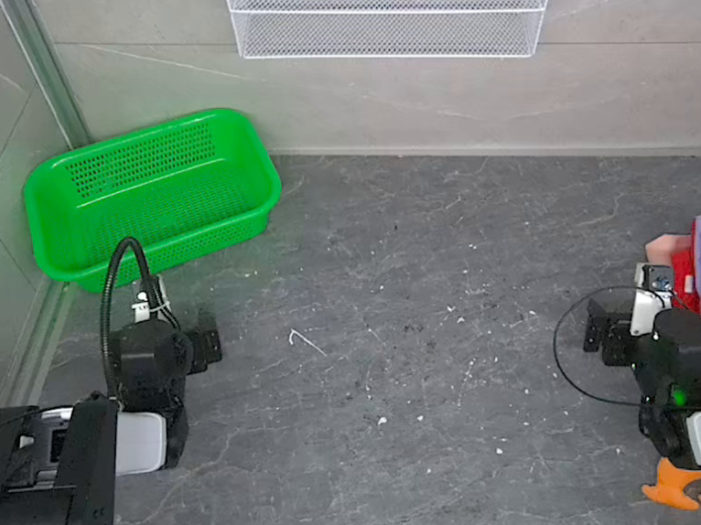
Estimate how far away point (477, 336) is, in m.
0.999
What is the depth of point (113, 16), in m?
1.042
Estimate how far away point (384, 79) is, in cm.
114.0
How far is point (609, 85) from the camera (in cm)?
114.3
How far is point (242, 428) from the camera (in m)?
0.906
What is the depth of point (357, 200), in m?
1.164
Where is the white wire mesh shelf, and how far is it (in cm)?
(492, 13), 100.5 cm
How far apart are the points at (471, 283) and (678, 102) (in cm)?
50.8
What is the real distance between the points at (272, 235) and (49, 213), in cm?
37.1
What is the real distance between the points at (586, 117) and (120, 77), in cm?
81.3
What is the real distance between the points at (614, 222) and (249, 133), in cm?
65.6
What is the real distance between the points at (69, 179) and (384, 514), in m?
0.737
